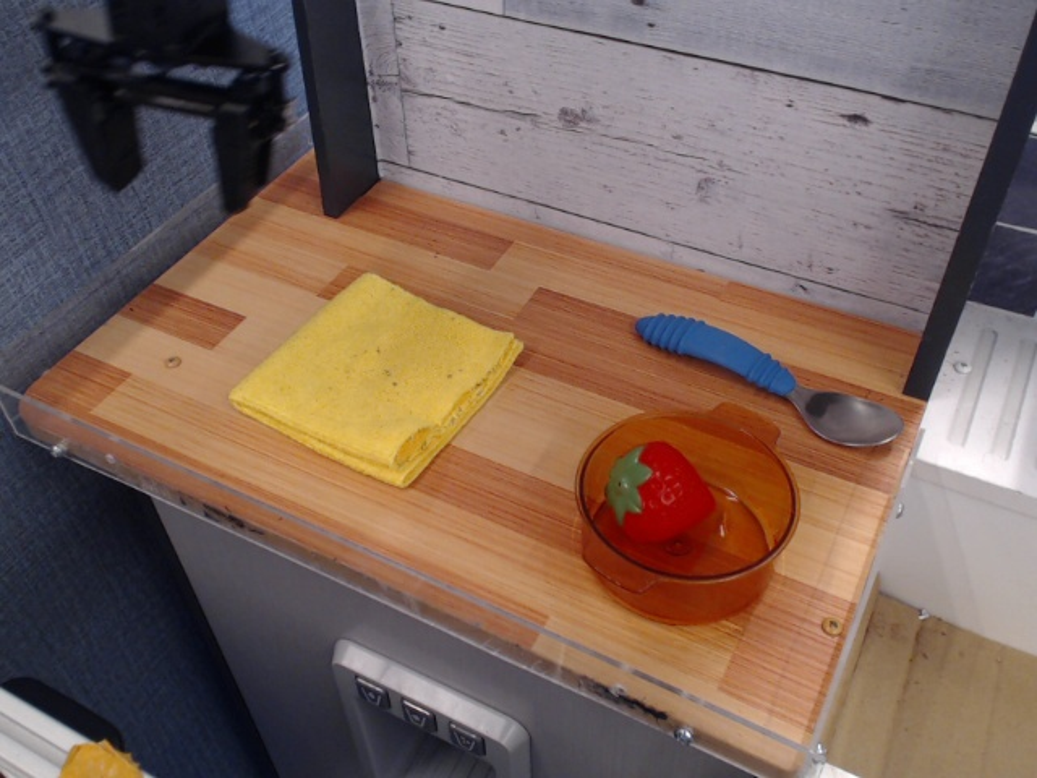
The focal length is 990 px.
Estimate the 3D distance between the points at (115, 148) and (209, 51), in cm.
6.7
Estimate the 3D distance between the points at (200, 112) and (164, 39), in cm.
3.3
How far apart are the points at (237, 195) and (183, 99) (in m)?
0.041
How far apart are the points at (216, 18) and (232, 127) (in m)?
0.047
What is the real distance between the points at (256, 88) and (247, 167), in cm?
3.1
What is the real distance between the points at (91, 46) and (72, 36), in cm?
0.8
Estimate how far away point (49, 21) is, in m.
0.378
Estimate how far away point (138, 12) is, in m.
0.356
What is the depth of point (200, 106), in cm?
38.5
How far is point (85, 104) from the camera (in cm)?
38.4
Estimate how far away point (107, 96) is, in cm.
39.1
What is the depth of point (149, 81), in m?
0.387
